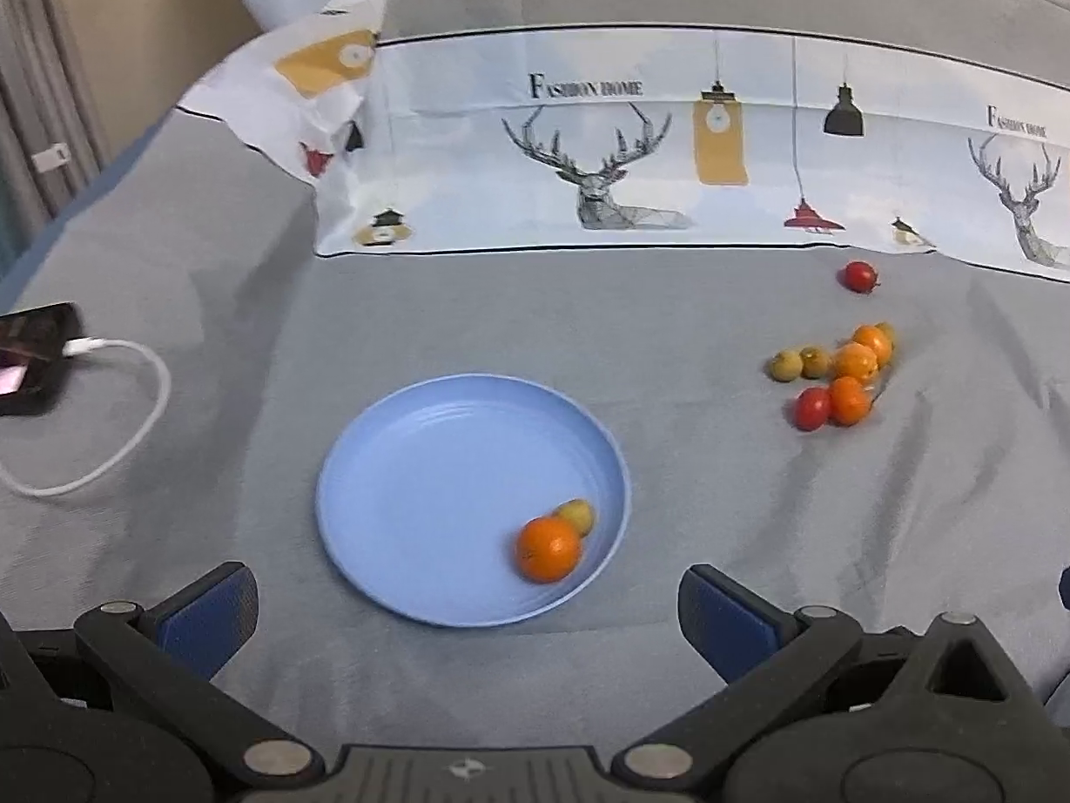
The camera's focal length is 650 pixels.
<question>Does the light blue plate at (396, 441) have a width smaller than 80 mm?</question>
<answer>no</answer>
<question>Which vertical direction in the frame gets the grey bed cover at (579, 319) over to the light blue plate at (396, 441)?</question>
<answer>down</answer>
<question>Which way across the photo must the small yellow-green fruit at (576, 516) be dragged so that it reaches the lone red tomato at (859, 275)? Answer right or left.</question>
<answer>right</answer>
<question>From the camera's view, to reach the lone red tomato at (859, 275), which way must the grey bed cover at (579, 319) travel horizontally?</question>
<answer>right</answer>
<question>The orange at (548, 548) doesn't move, so does the lone red tomato at (859, 275) have to travel farther from the camera or closer to the camera to get to it?</question>
<answer>closer</answer>
